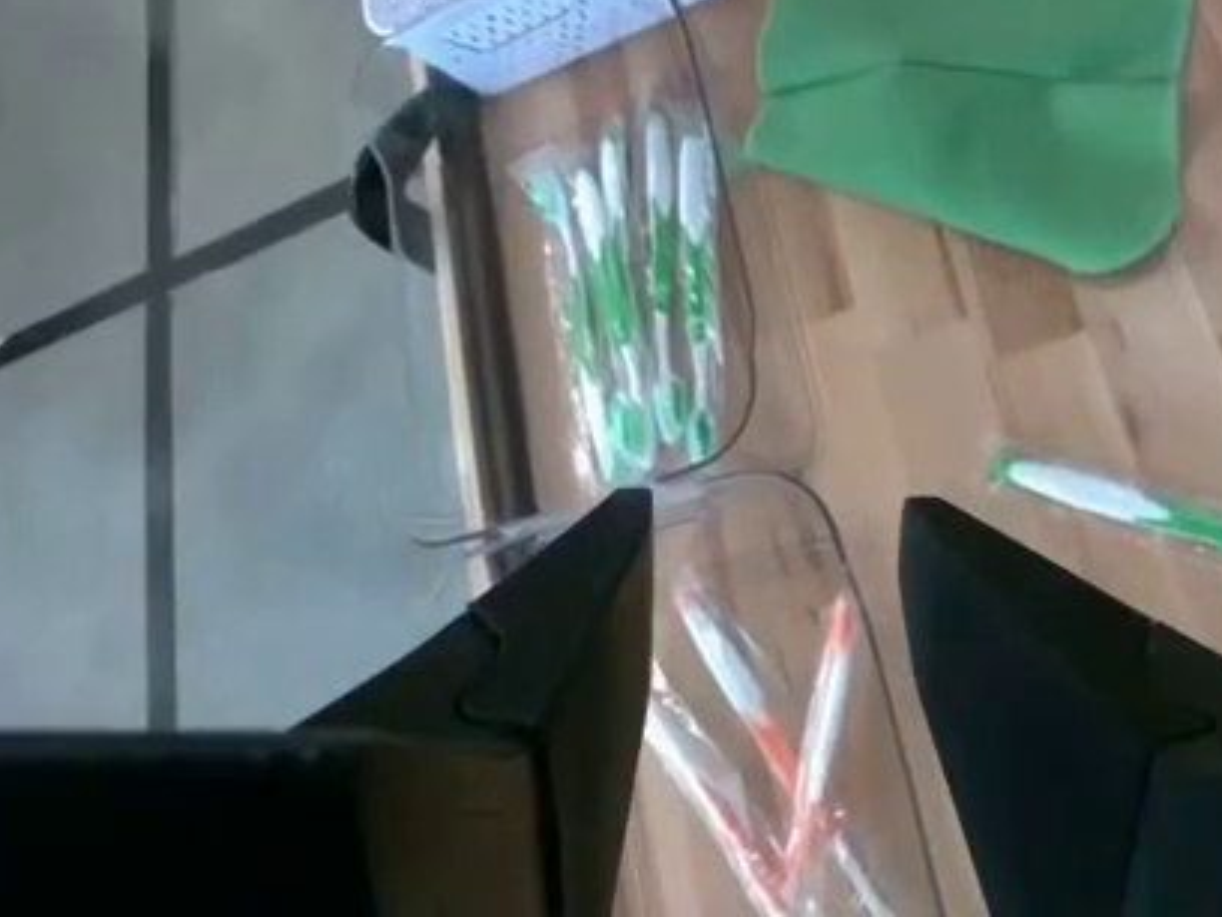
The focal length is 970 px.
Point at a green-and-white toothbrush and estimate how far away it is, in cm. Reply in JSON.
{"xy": [546, 184], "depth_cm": 52.2}
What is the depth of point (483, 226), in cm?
54.0
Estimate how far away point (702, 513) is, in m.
0.453
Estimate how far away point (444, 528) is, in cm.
51.0
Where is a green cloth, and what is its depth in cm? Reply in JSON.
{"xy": [977, 31], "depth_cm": 44.3}
